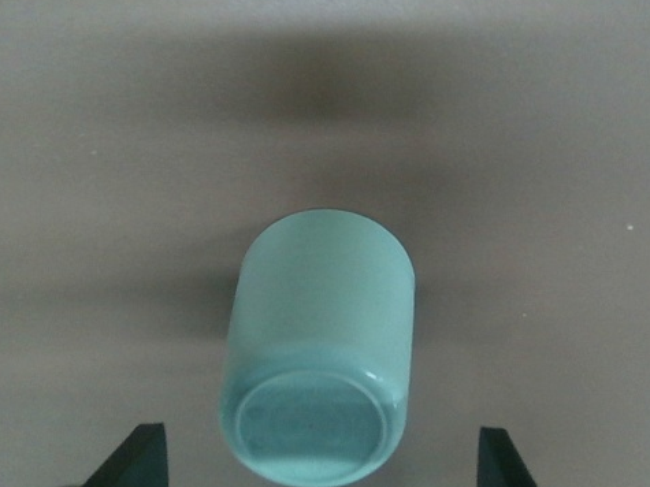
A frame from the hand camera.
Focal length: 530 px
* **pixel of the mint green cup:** (319, 368)
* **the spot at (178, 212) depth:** 21.7 centimeters
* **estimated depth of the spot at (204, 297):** 23.2 centimeters
